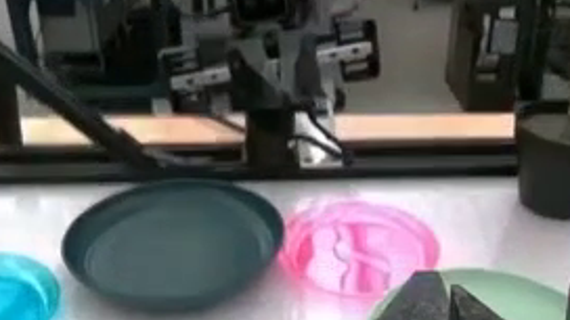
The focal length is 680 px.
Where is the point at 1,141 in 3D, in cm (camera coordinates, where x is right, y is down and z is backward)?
(-33.2, -2.2, -84.8)

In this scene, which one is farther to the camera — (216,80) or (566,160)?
(566,160)

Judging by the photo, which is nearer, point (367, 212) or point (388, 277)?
point (388, 277)

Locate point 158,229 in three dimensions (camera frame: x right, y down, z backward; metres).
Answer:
(-0.120, 0.067, -0.677)

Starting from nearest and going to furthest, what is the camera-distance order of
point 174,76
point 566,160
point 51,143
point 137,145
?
point 174,76 → point 566,160 → point 137,145 → point 51,143

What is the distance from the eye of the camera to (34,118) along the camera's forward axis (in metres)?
0.951

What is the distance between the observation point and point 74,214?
727 mm

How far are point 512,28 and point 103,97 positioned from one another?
1.797 metres

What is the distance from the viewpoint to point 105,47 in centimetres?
308.0

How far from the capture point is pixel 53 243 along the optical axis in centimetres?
68.0

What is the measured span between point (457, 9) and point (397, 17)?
3.998 ft

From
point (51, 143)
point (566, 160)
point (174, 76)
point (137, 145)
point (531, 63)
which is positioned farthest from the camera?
point (531, 63)

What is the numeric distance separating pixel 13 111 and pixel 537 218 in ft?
2.011

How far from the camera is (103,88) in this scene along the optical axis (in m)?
2.904

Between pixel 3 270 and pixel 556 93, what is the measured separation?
2.867 meters

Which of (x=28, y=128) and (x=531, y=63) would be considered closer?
(x=28, y=128)

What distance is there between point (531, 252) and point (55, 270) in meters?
0.450

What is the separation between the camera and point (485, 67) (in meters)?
3.077

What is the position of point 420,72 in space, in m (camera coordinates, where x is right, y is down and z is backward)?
(0.715, -0.462, -3.529)

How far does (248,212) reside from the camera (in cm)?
68.1

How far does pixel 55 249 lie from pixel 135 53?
2567 mm

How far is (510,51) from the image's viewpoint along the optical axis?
3.049 meters

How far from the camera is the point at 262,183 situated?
77.5cm
